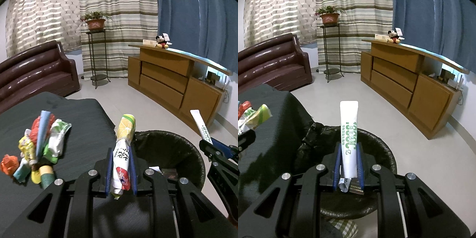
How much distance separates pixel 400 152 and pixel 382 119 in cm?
37.9

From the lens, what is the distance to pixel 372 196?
0.21 meters

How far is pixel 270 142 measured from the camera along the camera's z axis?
146 millimetres

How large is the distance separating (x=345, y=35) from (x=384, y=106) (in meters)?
1.38

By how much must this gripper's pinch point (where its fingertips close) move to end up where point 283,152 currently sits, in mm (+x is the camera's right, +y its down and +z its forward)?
(-127, 28, 39)

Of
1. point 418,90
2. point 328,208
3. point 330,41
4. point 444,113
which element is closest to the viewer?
point 328,208

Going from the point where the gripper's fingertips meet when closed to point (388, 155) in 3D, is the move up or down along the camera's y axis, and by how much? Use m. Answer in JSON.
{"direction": "down", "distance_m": 0.051}

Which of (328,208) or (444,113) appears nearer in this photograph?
(328,208)

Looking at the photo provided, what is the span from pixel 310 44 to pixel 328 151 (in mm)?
2173

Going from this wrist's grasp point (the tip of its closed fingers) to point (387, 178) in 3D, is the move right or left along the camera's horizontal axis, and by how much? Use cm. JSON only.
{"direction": "right", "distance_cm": 2.8}

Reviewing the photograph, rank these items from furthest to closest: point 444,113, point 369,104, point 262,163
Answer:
point 369,104
point 444,113
point 262,163

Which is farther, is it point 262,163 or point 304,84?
point 304,84

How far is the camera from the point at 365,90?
1.49m

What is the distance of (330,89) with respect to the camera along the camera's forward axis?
1.51 m

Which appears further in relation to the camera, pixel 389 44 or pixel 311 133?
pixel 389 44

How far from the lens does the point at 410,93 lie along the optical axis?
91.6cm

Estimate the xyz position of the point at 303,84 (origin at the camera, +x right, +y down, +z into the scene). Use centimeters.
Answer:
(-83.1, -54.7, 155.6)

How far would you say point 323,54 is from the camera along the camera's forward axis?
1785mm

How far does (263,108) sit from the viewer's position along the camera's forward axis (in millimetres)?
110

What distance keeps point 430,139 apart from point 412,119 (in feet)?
0.88

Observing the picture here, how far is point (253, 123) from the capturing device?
0.329ft

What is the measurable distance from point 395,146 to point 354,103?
0.80 meters

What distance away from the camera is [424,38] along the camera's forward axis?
0.89 metres

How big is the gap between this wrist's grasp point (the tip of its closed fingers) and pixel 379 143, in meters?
0.17

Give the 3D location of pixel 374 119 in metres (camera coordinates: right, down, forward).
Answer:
(0.170, 0.003, 1.066)

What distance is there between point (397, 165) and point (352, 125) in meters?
0.73

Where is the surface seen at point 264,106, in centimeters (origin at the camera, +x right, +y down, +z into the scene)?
(-12.2, -1.6, 11.2)
